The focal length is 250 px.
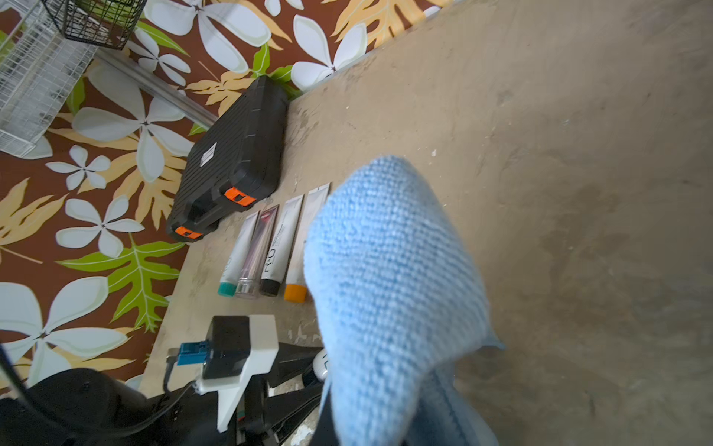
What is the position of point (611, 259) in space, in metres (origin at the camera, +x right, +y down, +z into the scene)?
(0.179, 0.024, 0.173)

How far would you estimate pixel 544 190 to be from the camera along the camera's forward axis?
21.3cm

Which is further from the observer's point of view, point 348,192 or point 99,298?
point 99,298

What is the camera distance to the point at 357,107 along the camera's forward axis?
424 mm

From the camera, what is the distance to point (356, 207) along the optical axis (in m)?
0.068

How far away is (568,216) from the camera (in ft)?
0.643

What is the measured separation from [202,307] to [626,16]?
73.1 cm

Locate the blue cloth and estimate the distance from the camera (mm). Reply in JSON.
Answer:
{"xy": [394, 301], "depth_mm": 54}

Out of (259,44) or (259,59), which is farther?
(259,59)

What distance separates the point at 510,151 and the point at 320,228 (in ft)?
0.795

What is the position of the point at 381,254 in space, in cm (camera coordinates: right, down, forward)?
(0.6, 0.7, 6.0)

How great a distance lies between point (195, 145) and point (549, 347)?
0.855 m

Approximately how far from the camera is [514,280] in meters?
0.205

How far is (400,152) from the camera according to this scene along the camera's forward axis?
0.329 metres

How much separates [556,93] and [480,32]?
5.50 inches

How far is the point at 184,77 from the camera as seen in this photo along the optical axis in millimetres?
662

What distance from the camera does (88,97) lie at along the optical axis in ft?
1.959

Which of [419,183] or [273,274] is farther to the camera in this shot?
[273,274]
